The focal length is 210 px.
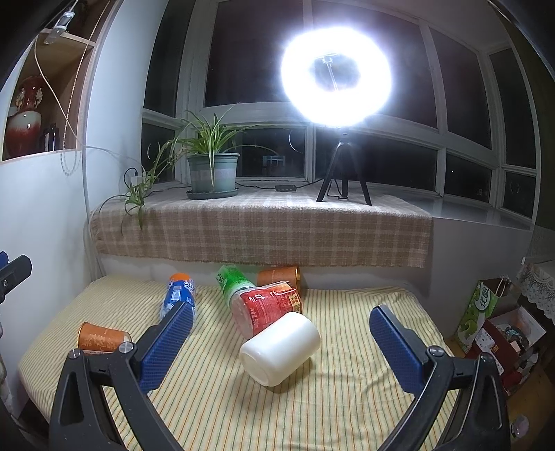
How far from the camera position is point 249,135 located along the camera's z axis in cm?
114.2

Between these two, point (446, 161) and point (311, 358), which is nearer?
point (311, 358)

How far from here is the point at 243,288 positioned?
37.6 cm

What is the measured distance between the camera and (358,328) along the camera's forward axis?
35.6 centimetres

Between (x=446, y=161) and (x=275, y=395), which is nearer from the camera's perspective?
(x=275, y=395)

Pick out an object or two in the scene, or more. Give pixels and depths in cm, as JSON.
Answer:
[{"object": "red bottle", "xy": [267, 305], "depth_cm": 32.1}, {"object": "white cup", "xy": [280, 348], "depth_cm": 24.3}]

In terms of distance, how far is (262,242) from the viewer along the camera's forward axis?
464mm

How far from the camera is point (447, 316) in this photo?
535mm

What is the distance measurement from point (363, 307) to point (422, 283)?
9.25 inches

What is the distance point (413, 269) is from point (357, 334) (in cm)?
26.4

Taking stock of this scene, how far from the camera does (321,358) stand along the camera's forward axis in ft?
0.972

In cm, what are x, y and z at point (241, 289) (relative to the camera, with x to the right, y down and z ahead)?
(-6.9, 9.2, 37.4)

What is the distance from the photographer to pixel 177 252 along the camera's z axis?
1.573 feet

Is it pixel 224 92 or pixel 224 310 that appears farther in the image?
pixel 224 92

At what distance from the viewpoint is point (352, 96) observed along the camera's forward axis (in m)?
0.417

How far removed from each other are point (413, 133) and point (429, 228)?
979mm

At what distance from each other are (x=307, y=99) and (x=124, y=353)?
57.3 cm

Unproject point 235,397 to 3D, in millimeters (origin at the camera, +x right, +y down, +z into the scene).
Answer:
(-60, 215, 225)
